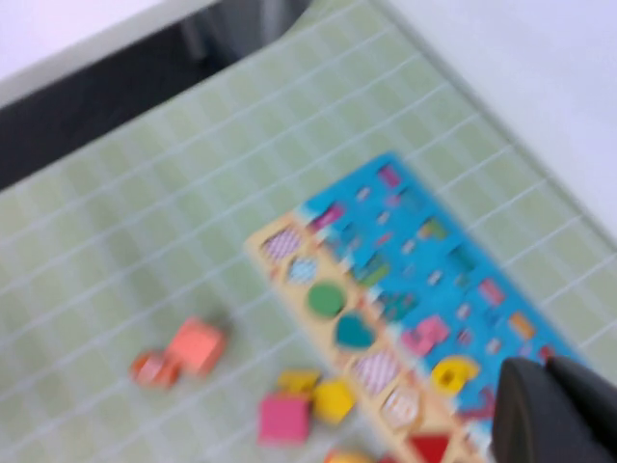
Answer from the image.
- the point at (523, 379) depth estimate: 101 mm
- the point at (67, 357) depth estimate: 555 mm
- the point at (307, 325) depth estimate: 551 mm
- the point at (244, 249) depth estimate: 582 mm
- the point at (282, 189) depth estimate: 603 mm
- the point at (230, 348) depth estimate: 548 mm
